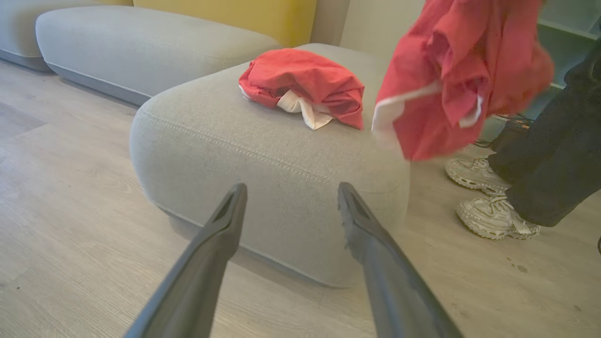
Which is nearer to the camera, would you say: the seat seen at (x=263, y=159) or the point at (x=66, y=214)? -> The seat seen at (x=263, y=159).
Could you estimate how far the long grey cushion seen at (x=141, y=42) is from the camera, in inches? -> Around 34.3 inches.
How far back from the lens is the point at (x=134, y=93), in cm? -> Around 100.3 centimeters.
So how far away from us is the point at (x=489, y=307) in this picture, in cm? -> Around 58.1 centimeters.
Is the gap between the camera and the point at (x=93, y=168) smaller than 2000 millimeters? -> Yes.
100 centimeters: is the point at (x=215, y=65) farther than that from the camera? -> No.
